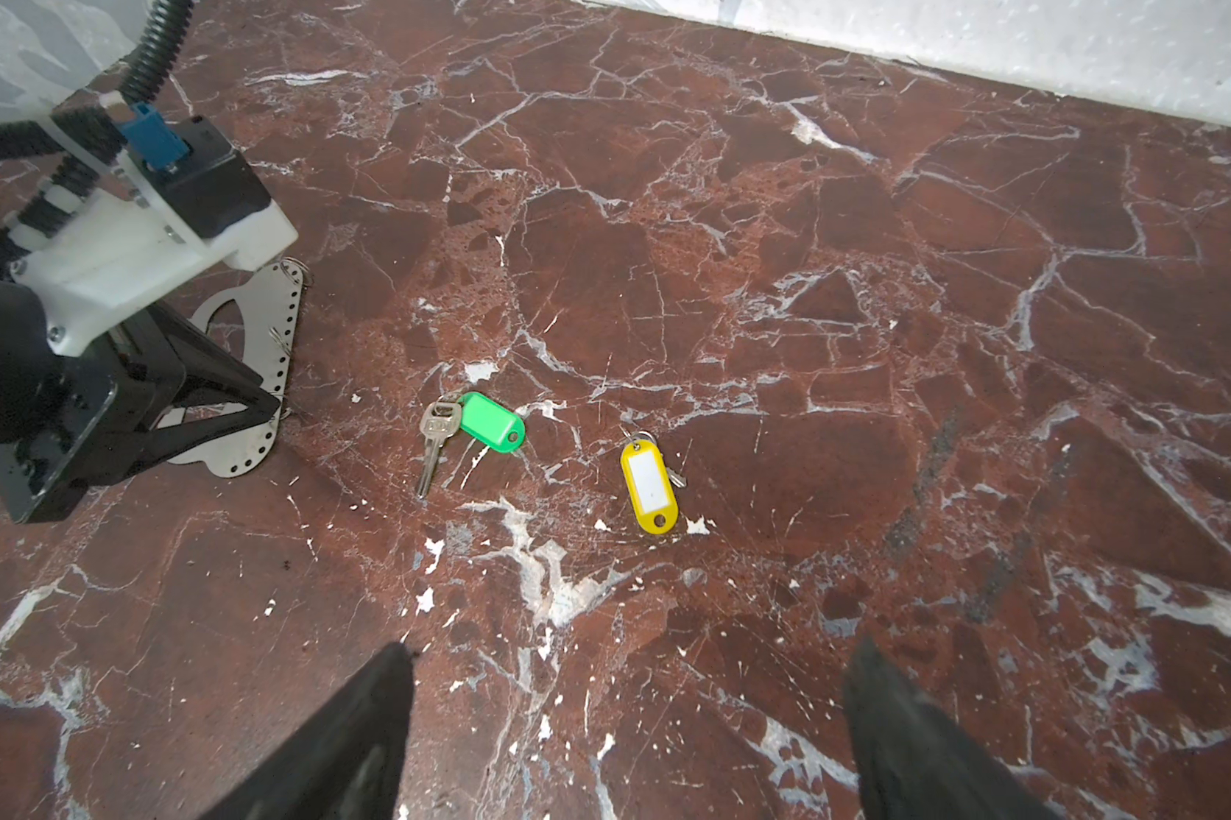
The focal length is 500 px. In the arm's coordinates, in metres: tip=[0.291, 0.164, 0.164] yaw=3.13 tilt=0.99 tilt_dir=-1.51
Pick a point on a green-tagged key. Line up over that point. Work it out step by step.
Green-tagged key: at (436, 435)
Spot straight below the gripper: (652, 676)
Gap right in the picture ≈ -0.121 m
Gap up in the picture ≈ 0.116 m
Picture right, in the arm's axes = (cos(yaw), sin(yaw)) = (cos(3.13), sin(3.13)) = (-1.000, 0.012)
Picture up, in the arm's axes = (-sin(yaw), cos(yaw)) = (-0.012, -1.000)
Move = gap right × picture right + gap up × picture up = -0.121 × (-1.000, 0.012) + 0.116 × (-0.012, -1.000) = (0.120, -0.117) m
Target = tip + move = (0.291, 0.164) + (0.120, -0.117) = (0.411, 0.047) m
Length of the move = √(0.120² + (-0.117)²) = 0.168 m
Lined up already (within 0.02 m)? 0.168 ≥ 0.02, so no
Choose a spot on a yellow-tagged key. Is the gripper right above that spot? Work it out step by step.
Yellow-tagged key: at (649, 483)
Spot straight below the gripper: (652, 676)
Gap right in the picture ≈ 0.002 m
Gap up in the picture ≈ 0.084 m
Picture right, in the arm's axes = (cos(yaw), sin(yaw)) = (cos(3.13), sin(3.13)) = (-1.000, 0.012)
Picture up, in the arm's axes = (-sin(yaw), cos(yaw)) = (-0.012, -1.000)
Move = gap right × picture right + gap up × picture up = 0.002 × (-1.000, 0.012) + 0.084 × (-0.012, -1.000) = (-0.003, -0.084) m
Target = tip + move = (0.291, 0.164) + (-0.003, -0.084) = (0.288, 0.080) m
Length of the move = √((-0.003)² + (-0.084)²) = 0.084 m
Lined up (within 0.02 m)? 0.084 ≥ 0.02, so no
